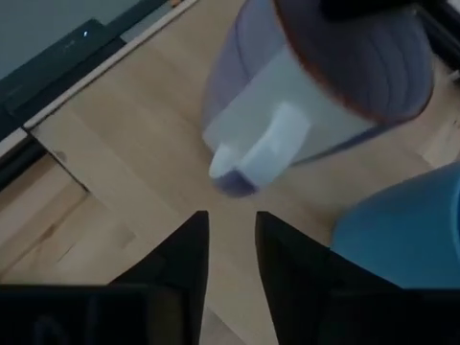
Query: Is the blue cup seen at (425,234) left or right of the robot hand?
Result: I'd say right.
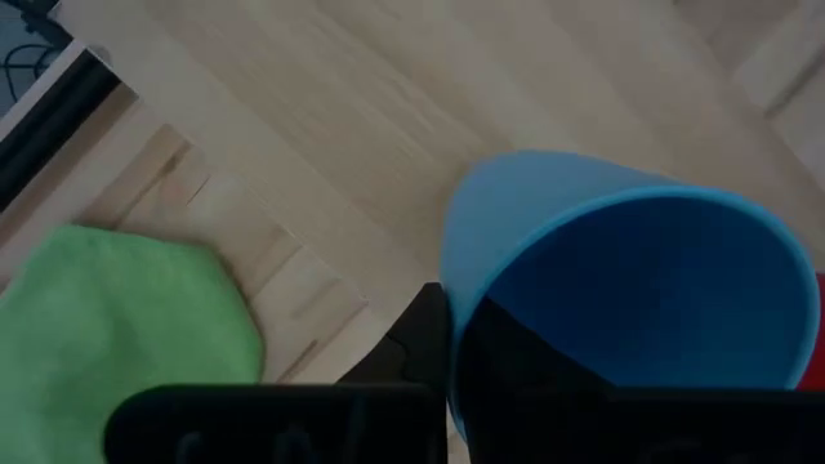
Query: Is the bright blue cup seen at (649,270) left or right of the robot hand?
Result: I'd say right.
